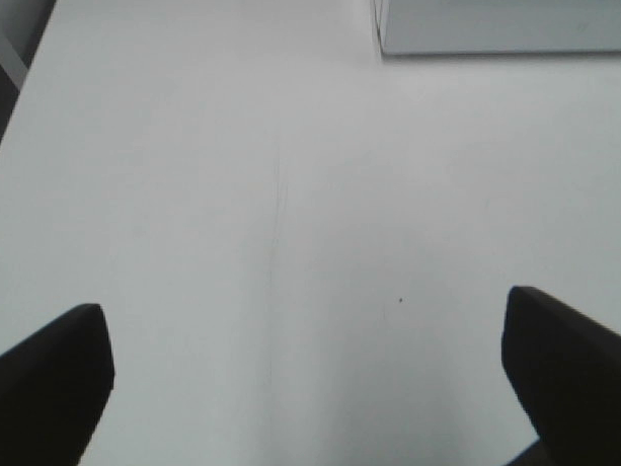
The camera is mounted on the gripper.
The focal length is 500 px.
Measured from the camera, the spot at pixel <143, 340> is 0.365 m away.
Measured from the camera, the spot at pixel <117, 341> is 0.365 m away.
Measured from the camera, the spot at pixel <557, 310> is 0.105 m away.
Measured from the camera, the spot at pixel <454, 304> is 0.371 m away.
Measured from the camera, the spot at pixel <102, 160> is 0.443 m away.
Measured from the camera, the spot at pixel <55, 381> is 0.098 m away.
